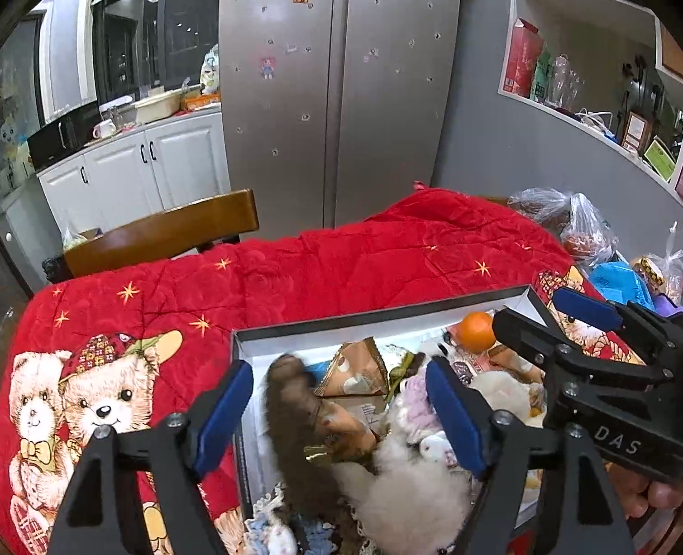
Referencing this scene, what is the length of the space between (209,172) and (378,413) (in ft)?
4.84

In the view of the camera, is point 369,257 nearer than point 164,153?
Yes

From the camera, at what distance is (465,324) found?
21.9 cm

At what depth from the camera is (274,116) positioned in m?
0.86

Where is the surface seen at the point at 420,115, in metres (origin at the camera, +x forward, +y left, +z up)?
(0.965, -0.320, 0.664)

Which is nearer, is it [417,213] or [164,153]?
[417,213]

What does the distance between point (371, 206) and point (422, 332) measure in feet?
3.44

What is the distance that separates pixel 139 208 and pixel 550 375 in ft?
5.78

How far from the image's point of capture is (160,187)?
1230 mm

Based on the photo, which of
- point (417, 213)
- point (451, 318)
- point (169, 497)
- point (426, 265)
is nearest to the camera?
point (169, 497)

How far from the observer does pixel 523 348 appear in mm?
106

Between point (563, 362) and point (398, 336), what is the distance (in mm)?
165

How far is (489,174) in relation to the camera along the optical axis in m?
0.92

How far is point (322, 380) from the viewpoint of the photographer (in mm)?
193

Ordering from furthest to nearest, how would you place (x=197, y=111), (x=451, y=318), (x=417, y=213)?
(x=197, y=111), (x=417, y=213), (x=451, y=318)

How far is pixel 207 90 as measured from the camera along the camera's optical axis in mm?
1085

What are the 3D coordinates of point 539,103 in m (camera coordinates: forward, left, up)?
(0.583, -0.624, 0.558)

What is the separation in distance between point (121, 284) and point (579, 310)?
45.9 centimetres

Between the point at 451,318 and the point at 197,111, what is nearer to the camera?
the point at 451,318

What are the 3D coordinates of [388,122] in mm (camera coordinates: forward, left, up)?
(965, -183, 611)

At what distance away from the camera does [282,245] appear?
0.33 m

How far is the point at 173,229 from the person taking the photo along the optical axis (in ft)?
1.33

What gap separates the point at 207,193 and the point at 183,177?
177 mm
